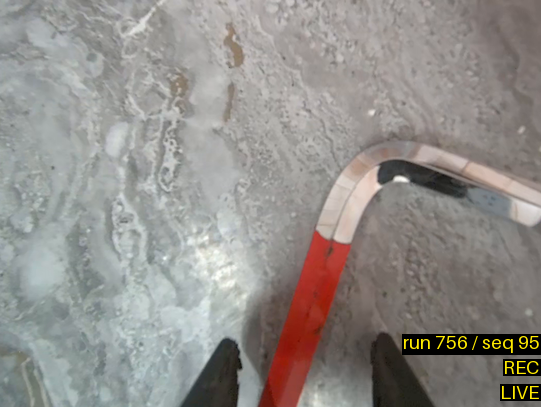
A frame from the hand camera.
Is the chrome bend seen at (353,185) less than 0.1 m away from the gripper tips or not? Yes
